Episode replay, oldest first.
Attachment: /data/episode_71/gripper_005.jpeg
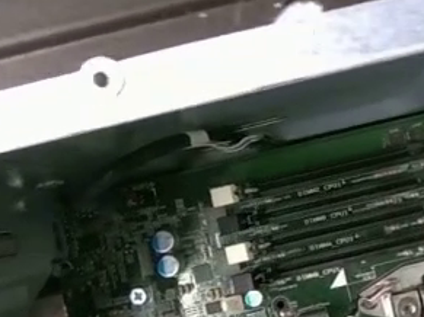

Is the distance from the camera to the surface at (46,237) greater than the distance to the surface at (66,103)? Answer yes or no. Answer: Yes
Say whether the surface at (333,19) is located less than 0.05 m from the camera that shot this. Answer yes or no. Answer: No
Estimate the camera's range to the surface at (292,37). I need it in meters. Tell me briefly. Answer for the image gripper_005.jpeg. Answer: Depth: 0.06 m.
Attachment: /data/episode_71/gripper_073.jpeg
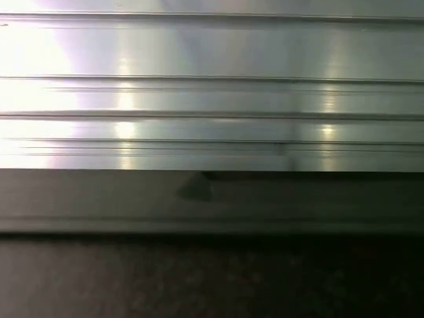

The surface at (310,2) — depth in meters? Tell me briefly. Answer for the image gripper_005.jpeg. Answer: That's 0.06 m.
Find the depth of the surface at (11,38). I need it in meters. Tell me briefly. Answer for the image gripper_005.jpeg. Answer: I'd say 0.07 m.
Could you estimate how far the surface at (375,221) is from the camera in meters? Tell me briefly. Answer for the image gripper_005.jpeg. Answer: It's roughly 0.20 m from the lens.
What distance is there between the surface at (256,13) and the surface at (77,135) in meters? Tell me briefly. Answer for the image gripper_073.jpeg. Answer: Just about 0.16 m.
